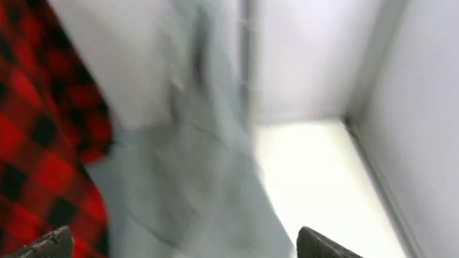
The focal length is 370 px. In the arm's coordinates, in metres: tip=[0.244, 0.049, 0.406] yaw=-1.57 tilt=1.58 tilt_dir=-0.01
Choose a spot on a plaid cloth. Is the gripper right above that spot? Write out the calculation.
Plaid cloth: pixel (1, 114)
Spot straight below the gripper: below the image
Gap right in the image ≈ -0.223 m
Gap up in the image ≈ 0.252 m
Image right, in the arm's axes = (cos(yaw), sin(yaw)) = (cos(-1.57), sin(-1.57)) = (0.001, -1.000)
Image up, in the arm's axes = (-sin(yaw), cos(yaw)) = (1.000, 0.001)
Move = gap right × image right + gap up × image up = -0.223 × (0.001, -1.000) + 0.252 × (1.000, 0.001) = (0.252, 0.223) m
Goal = tip + move = (0.244, 0.049) + (0.252, 0.223) = (0.496, 0.272) m
Length of the move = √(0.252² + 0.223²) = 0.337 m
Lined up (within 0.02 m)? 0.337 ≥ 0.02, so no
